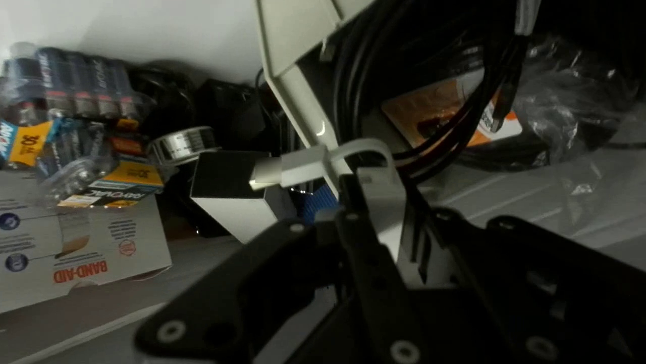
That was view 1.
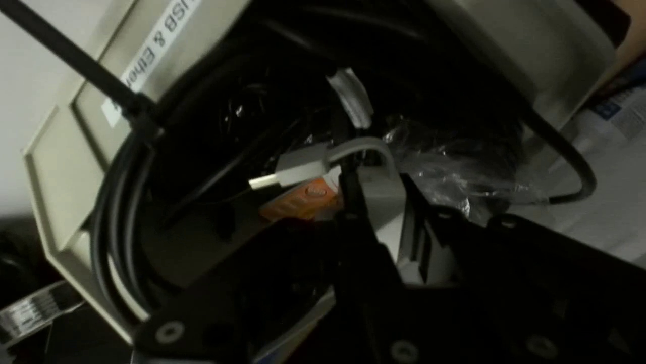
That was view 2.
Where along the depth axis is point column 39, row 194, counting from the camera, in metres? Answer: About 0.179m.
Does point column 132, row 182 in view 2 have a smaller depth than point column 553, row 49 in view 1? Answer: Yes.
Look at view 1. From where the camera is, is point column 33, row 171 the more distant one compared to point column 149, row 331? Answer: Yes.
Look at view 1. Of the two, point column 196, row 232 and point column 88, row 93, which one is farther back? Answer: Point column 196, row 232.
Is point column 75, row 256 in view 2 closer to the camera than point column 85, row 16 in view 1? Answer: Yes.
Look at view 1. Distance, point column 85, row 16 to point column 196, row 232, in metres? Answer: About 0.248m.
